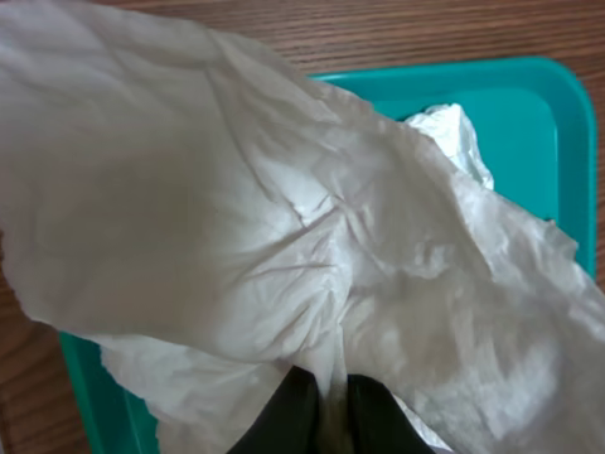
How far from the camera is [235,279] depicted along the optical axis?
0.18 metres

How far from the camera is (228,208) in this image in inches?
7.64

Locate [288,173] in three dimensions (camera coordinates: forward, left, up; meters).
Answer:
(0.195, 0.006, 0.025)

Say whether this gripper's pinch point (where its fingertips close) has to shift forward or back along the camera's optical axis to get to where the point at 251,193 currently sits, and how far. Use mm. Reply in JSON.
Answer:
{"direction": "forward", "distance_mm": 100}

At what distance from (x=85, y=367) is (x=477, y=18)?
27.4 cm

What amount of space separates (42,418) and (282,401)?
7.94 inches

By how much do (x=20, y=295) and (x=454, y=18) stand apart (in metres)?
0.26

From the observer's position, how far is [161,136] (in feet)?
0.63

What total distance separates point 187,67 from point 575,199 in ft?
0.77

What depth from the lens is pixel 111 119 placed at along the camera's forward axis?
0.19m

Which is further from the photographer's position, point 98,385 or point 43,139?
point 98,385

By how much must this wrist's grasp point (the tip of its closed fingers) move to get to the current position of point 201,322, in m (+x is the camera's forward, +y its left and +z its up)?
(0.082, 0.049, -0.006)

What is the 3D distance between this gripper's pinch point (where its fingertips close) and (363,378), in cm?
1.9

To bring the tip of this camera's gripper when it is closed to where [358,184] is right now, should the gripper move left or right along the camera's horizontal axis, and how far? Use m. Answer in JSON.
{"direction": "right", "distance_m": 0.021}

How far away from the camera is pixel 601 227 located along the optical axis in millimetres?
264

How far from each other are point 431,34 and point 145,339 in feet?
0.69

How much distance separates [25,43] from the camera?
18.1cm

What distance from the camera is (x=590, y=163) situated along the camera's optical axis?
23.1 cm

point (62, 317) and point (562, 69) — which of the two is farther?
point (562, 69)

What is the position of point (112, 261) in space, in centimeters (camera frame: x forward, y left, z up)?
(19.3, 8.6, -1.6)

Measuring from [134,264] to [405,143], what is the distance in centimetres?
14.0

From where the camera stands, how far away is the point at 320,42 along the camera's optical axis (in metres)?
0.21

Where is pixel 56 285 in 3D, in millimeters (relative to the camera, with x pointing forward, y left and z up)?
(195, 112, -27)

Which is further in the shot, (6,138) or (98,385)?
(98,385)

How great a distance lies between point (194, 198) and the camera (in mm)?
194
